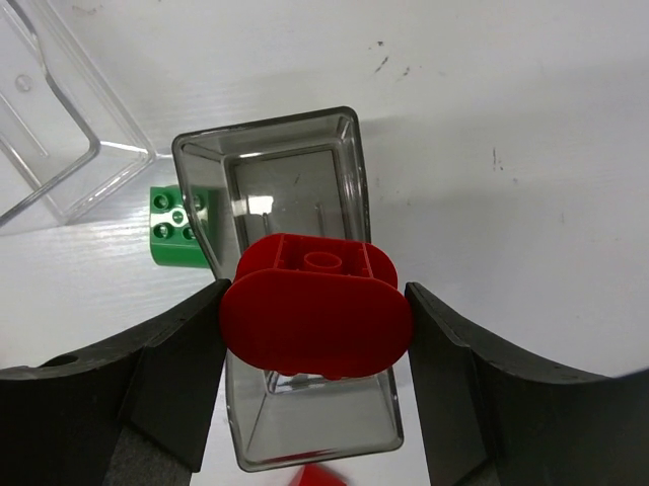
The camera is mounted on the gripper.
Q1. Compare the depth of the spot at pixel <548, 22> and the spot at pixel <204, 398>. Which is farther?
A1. the spot at pixel <548, 22>

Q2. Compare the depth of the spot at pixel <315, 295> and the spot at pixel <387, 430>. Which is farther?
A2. the spot at pixel <387, 430>

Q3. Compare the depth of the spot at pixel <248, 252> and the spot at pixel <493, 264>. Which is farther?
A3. the spot at pixel <493, 264>

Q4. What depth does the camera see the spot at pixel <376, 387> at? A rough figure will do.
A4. 245mm

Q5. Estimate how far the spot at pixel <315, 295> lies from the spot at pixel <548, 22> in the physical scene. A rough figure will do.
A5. 216mm

